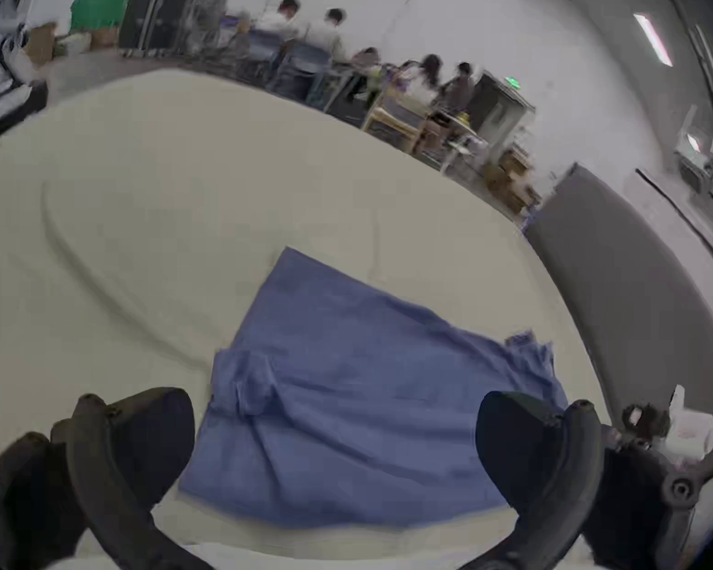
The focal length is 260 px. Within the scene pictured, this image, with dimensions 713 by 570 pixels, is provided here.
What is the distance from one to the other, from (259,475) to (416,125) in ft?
9.364

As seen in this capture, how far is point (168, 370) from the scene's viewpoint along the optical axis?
19.4cm

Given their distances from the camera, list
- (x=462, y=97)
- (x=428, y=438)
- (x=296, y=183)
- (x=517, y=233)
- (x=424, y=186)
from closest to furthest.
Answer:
(x=428, y=438) → (x=296, y=183) → (x=424, y=186) → (x=517, y=233) → (x=462, y=97)

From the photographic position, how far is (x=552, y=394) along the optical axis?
417 mm

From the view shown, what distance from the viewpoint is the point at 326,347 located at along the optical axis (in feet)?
0.970

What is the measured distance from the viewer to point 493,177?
489.9cm

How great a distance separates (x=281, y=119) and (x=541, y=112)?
6.835 meters

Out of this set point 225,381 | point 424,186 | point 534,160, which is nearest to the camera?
point 225,381

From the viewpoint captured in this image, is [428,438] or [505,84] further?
[505,84]

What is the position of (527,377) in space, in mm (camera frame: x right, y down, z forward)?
(344, 189, 432)

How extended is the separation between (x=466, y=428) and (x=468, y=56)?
20.642 feet

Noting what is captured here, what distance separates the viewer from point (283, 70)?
80.15 inches

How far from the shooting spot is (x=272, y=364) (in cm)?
25.2

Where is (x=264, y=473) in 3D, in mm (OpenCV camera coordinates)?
(-77, 169, 181)

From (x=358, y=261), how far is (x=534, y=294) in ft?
2.201

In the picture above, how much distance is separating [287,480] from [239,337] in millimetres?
152

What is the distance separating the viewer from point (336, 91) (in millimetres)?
2618

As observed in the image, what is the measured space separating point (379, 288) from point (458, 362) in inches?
6.86

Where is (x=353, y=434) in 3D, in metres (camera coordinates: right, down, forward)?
(0.000, 0.157, 0.244)

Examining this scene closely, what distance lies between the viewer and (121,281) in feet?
0.696

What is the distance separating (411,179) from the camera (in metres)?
0.893

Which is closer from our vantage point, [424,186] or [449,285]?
[449,285]

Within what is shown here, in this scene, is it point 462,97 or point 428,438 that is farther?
point 462,97
